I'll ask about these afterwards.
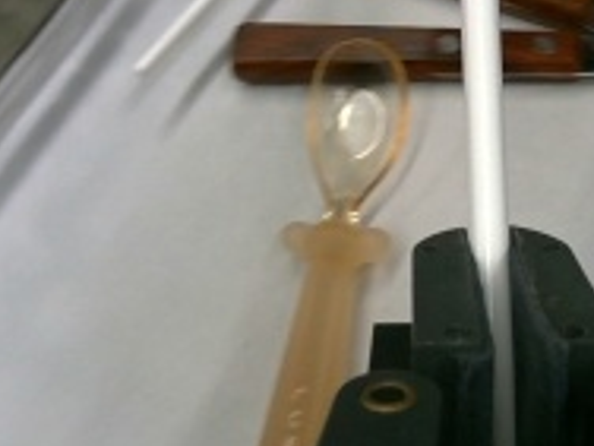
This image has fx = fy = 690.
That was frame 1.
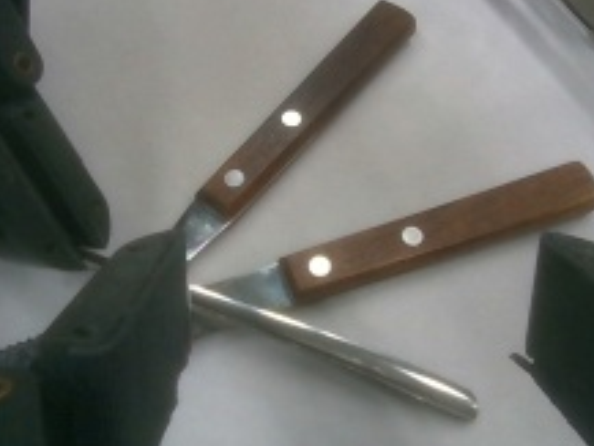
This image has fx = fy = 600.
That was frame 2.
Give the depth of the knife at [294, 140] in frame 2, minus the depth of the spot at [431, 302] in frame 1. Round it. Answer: 9 centimeters.
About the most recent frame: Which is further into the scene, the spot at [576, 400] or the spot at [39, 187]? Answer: The spot at [39, 187].
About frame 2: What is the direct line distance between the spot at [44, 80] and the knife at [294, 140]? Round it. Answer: 9 centimeters.
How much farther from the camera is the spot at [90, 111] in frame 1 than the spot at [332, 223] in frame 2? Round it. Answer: 4 centimeters.
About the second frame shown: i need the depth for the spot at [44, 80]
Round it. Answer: 20 centimeters.
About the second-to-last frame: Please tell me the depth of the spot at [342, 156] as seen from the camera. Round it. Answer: 19 centimeters.
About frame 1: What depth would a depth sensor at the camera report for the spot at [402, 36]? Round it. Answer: 19 centimeters.
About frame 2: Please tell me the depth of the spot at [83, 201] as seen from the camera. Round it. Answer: 15 centimeters.
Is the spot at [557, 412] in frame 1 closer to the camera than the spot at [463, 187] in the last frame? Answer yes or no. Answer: Yes.
